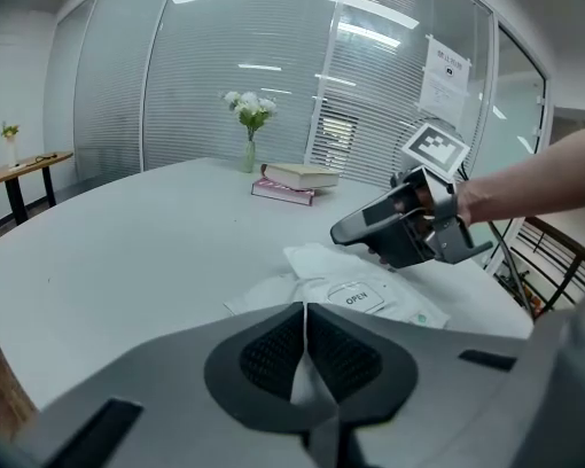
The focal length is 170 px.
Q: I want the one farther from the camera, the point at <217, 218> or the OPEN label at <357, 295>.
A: The point at <217, 218>
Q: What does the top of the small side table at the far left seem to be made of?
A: Wood, by the look of it.
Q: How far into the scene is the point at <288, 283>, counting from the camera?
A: 6 inches
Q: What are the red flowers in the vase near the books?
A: The flowers in the vase near the books are white, not red, and I can't tell what kind they are.
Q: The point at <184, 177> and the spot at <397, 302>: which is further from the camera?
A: The point at <184, 177>
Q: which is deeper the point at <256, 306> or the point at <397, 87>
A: The point at <397, 87>
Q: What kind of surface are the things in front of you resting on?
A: They are resting on a white table with a rounded edge.
